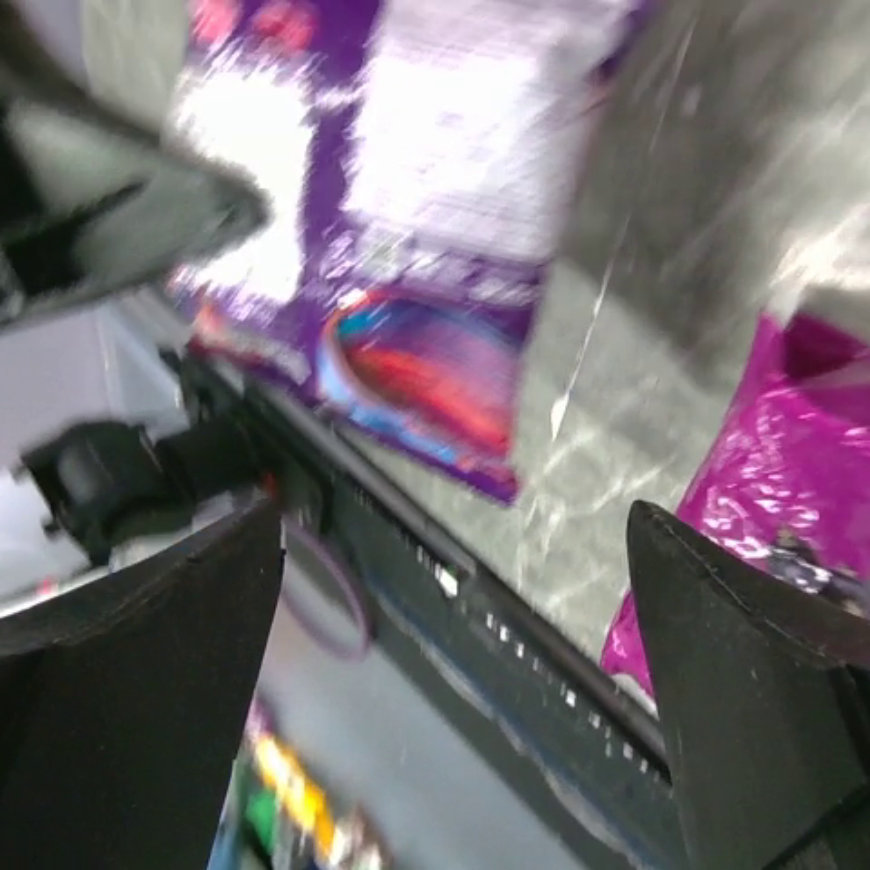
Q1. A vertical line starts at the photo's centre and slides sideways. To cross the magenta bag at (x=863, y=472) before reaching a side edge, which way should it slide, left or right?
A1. right

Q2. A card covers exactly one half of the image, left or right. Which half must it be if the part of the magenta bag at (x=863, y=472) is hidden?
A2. right

